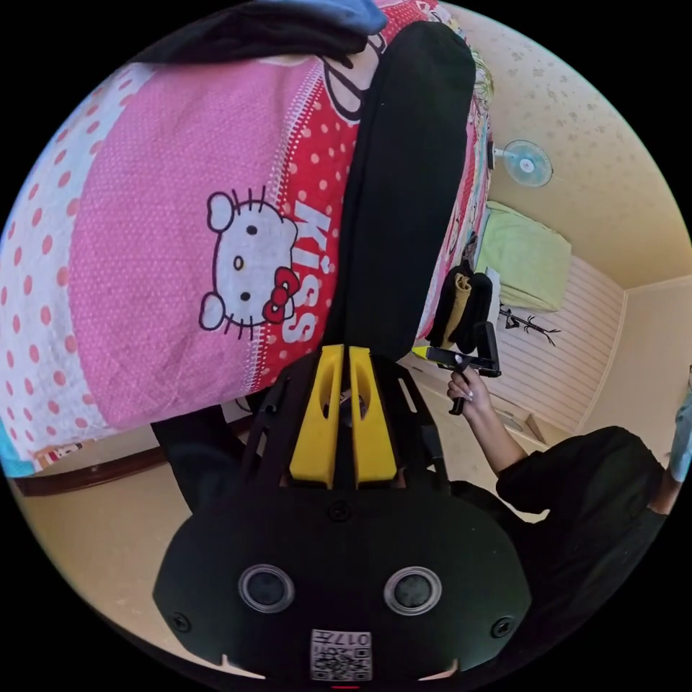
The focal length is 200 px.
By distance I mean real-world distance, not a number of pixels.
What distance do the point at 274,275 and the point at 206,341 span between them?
6.9cm

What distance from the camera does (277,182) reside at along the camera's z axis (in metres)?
0.107

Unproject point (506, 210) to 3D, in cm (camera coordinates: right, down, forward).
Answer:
(184.9, -168.1, 158.4)

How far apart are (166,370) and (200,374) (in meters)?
0.027

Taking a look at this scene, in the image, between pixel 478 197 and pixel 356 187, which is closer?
pixel 356 187

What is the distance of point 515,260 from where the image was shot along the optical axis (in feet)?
5.681

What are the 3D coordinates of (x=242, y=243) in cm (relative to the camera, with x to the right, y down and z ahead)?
(-7.0, -7.2, 11.1)

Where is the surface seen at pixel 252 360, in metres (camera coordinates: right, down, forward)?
(-0.078, 0.005, 0.155)

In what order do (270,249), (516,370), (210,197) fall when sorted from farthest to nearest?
(516,370) → (270,249) → (210,197)

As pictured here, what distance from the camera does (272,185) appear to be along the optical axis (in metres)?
0.105

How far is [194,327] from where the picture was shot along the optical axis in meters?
0.106

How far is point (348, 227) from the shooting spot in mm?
173

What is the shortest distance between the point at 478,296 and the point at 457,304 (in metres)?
0.109

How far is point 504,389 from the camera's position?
2.401 m

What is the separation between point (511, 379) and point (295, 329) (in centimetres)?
319.4

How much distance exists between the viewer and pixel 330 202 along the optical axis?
154 millimetres

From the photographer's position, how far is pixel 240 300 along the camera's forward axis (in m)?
0.126

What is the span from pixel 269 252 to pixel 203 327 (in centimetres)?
6.9

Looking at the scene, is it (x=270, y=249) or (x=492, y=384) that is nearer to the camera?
(x=270, y=249)

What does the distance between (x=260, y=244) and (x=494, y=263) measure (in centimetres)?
265.8

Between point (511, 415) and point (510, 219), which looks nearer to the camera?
point (510, 219)

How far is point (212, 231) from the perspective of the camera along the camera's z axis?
91 mm

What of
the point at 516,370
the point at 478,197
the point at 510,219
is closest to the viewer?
the point at 478,197
